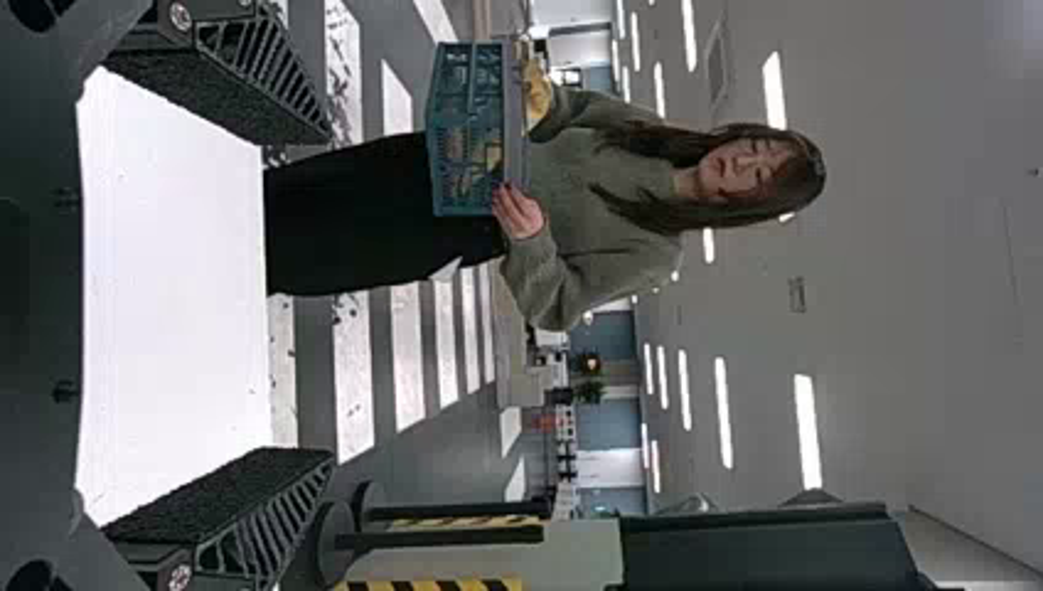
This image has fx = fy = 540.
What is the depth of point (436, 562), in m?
2.337
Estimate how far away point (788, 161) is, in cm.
104.9
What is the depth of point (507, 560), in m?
2.347
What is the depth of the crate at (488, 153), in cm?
95.1
